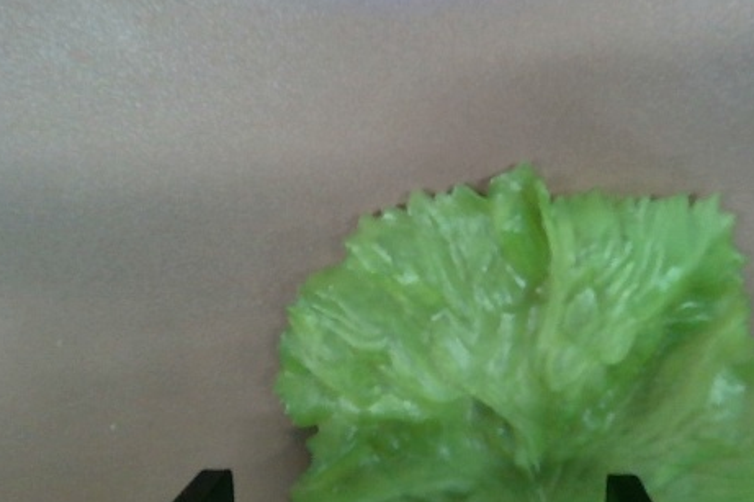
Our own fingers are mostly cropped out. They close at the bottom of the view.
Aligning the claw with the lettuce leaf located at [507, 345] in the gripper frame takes 2 cm to the right and 4 cm up.
